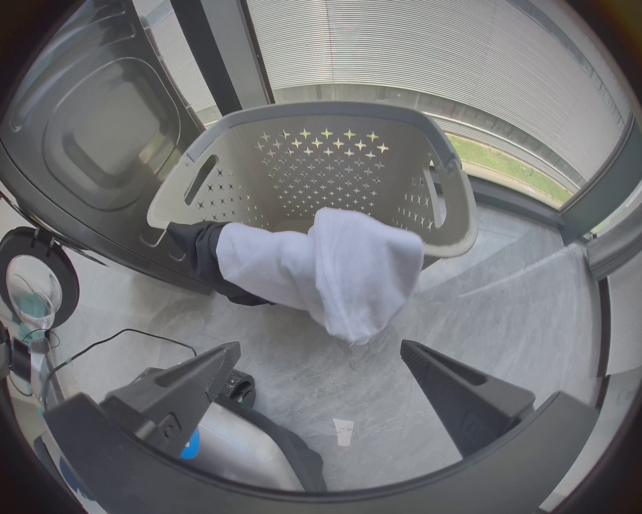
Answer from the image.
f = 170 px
What's the distance to the laundry basket near x=314, y=109 from the camera position (cm)? Round it. Tell me briefly.
23 centimeters from the camera.
How much distance lies between the spot at pixel x=438, y=142 and the spot at pixel x=306, y=208, point to point (cm)? Round it. Tell me briefly.
~36 centimeters
Tell me the distance from the viewpoint to the spot at pixel x=438, y=142. I need it in cm. Round it. Tell me briefly.
Around 19 centimeters.
